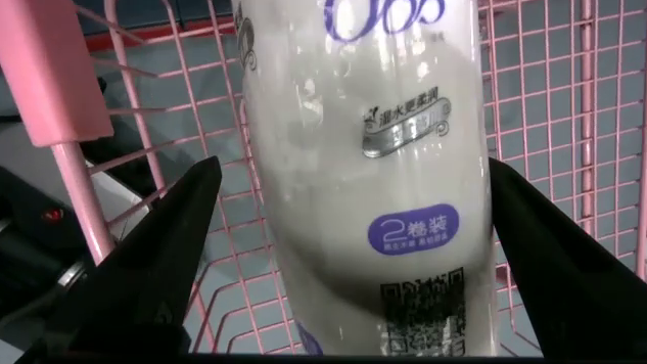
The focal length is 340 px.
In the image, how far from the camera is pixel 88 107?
0.121 meters

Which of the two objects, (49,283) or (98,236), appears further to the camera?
(49,283)

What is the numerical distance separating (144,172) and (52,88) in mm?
724

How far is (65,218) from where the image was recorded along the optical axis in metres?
0.593

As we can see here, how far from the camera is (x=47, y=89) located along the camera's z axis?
105mm

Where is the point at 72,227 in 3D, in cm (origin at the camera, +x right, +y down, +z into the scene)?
(-45.1, 8.2, 59.8)

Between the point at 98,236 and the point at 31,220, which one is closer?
the point at 98,236

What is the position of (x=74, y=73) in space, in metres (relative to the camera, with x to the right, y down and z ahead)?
(-0.087, -0.038, 0.116)

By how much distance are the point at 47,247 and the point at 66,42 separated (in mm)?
681

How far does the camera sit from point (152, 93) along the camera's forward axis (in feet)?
2.504

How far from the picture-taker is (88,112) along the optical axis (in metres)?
0.121

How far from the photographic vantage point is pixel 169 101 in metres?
0.773

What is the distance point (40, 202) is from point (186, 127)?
315mm

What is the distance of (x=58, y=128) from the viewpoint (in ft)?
0.352

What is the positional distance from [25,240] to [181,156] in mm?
329

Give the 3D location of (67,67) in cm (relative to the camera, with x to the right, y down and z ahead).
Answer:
(-8.7, -3.9, 11.3)

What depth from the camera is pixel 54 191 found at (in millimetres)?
580

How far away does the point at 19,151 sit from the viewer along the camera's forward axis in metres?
0.558

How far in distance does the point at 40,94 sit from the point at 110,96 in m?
0.781

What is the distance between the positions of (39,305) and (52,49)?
0.744 metres
